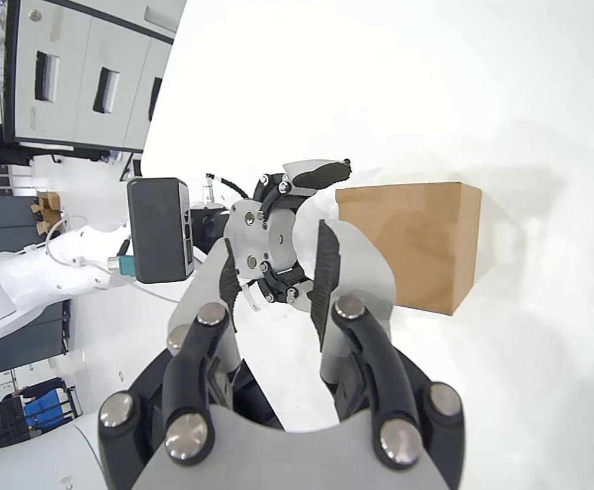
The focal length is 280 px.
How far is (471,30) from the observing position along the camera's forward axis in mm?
206

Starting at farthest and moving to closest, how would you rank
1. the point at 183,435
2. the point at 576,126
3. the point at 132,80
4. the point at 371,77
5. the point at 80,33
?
the point at 132,80 > the point at 80,33 > the point at 371,77 > the point at 576,126 > the point at 183,435

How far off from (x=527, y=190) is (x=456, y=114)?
83 mm

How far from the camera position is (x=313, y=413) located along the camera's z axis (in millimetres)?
365

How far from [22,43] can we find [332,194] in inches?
29.81

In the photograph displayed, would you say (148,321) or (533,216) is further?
(148,321)

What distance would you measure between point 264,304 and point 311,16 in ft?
1.187

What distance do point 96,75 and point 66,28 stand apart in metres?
0.115

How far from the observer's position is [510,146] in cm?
20.1

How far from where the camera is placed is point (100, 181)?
2.733 meters

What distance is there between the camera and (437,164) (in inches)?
9.32

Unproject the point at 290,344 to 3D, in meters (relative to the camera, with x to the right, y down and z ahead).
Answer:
(-0.011, 0.134, 0.379)

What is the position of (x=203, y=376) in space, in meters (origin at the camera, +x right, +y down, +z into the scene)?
(-0.023, 0.032, 0.068)

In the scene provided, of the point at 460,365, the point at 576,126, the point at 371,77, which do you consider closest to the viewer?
the point at 576,126

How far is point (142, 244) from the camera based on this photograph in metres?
0.172

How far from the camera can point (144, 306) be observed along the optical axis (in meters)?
2.368

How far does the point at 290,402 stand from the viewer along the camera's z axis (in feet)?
1.281

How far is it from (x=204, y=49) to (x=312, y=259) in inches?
14.75

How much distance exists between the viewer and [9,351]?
377.7 cm

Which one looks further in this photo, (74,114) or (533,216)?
(74,114)

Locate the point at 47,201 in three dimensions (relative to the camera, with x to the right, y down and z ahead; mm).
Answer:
(-3532, -614, 3845)

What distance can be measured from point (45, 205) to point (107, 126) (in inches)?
169.24

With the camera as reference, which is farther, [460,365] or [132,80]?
[132,80]
